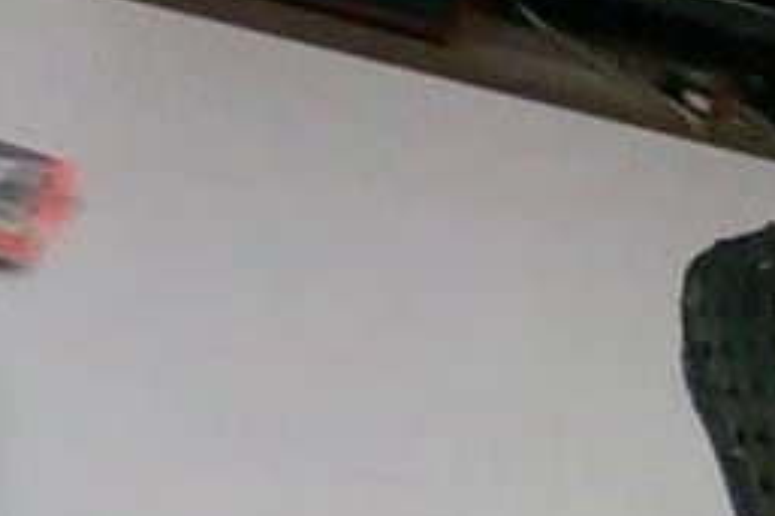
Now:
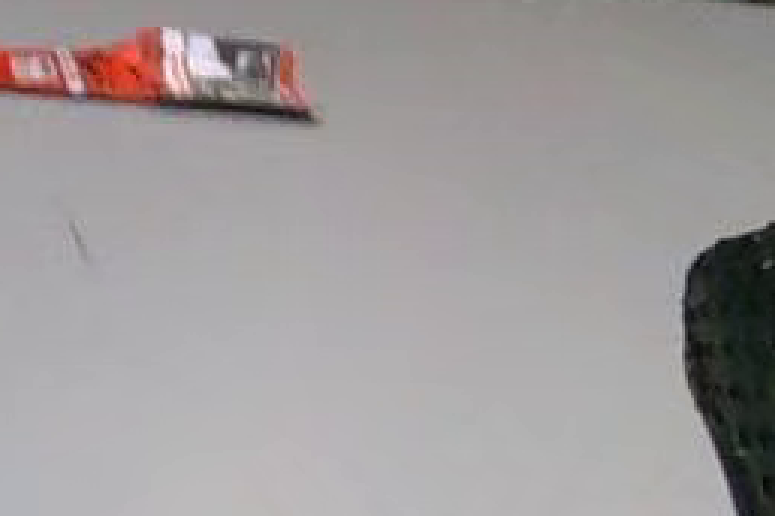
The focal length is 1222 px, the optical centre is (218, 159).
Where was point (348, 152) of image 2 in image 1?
[16, 331]
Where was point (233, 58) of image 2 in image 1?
out of view
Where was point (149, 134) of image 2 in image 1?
out of view
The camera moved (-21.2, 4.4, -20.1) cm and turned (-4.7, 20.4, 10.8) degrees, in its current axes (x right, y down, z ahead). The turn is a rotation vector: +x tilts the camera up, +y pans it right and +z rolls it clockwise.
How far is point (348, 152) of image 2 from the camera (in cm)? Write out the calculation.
Same point in image 1: (16, 331)
Lens distortion: small
Without the rotation = (16, 331) rotated by (4.7, -20.4, -10.8) degrees = (-441, 328)
Shift in x = -441 - 348 = -789 px
Pixels from centre = -441 - 218 = -659 px
Depth = (focal length · move right - pixels from centre · move ahead) / shift = (1222 · (-21.2) - (-659) · (-20.1)) / (-789) = (-25906.4 - 13245.9) / (-789) = -39152.3 / (-789) = 49.6 cm
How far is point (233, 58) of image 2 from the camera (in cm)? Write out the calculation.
Same point in image 1: out of view, so can't triangulate
Depth ≈ 53.5 cm
